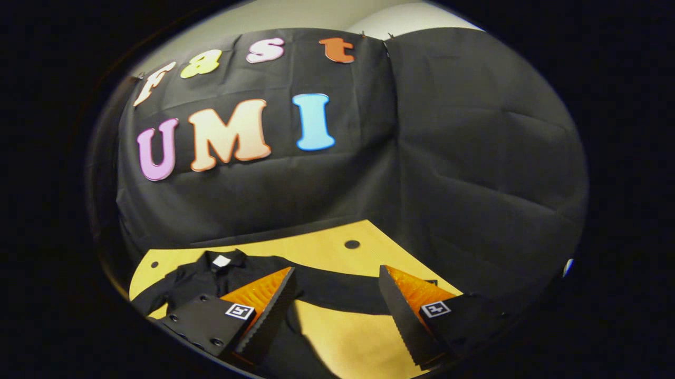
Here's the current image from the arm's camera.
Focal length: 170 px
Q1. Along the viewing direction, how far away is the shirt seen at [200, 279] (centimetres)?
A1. ~36.2cm

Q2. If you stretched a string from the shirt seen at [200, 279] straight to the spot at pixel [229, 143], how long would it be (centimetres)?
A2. ~58.8cm

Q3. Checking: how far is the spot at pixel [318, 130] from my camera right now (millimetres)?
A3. ~707mm

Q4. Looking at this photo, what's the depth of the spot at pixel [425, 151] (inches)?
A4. ~29.0in

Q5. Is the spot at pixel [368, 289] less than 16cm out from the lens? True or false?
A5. false

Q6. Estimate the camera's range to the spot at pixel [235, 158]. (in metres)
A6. ~0.616m

